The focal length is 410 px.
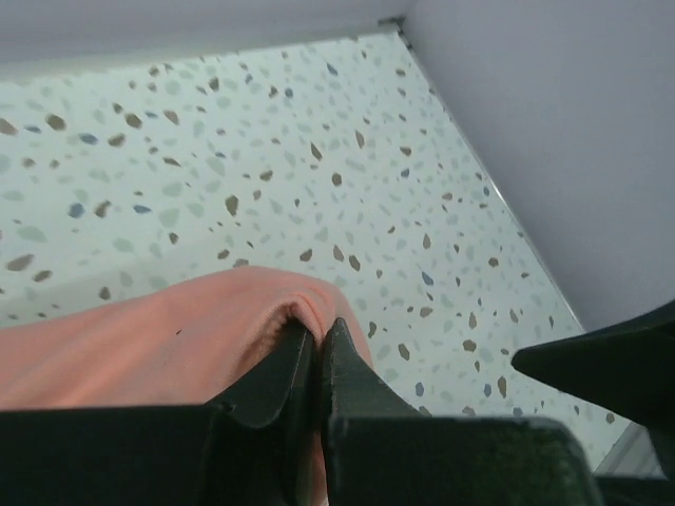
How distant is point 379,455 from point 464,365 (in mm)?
515

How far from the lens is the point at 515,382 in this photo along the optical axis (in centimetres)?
53.2

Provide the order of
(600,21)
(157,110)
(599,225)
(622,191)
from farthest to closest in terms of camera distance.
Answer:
(599,225), (622,191), (600,21), (157,110)

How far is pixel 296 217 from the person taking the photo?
0.483 metres

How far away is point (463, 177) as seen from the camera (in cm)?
62.4

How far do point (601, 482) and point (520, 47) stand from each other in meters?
0.605

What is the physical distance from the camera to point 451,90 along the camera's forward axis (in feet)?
2.274

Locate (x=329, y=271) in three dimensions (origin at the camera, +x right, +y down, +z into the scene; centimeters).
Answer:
(-1.7, 1.7, 47.7)

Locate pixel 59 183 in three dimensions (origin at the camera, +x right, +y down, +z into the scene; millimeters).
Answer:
(-273, -70, 390)

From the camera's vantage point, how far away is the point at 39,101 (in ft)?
1.339

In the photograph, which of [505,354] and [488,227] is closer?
[505,354]

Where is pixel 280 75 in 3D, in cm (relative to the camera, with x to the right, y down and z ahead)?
(-8.6, -24.1, 54.5)

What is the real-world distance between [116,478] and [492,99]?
72.2 cm

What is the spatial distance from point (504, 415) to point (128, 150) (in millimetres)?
479

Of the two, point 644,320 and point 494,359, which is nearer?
point 644,320

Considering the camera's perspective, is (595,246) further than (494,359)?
Yes

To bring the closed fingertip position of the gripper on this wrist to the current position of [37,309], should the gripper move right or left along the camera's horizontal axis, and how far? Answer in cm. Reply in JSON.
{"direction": "left", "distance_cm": 25.6}

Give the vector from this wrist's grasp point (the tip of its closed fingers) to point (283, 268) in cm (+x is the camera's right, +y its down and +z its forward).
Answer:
(-5.9, -1.1, 30.6)

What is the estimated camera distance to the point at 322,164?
52.4 cm

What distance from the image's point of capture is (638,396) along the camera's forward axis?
0.226 m

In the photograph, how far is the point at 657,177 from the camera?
1.698 feet

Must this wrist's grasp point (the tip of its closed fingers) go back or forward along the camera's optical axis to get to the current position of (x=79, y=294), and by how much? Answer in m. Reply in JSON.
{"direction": "forward", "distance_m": 0.218}

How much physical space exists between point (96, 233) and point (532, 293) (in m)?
0.558

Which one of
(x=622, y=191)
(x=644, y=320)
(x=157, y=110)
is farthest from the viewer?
(x=622, y=191)

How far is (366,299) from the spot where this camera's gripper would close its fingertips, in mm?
338

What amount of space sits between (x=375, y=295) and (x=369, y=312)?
2.4 cm

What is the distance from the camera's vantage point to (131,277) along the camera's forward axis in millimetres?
388
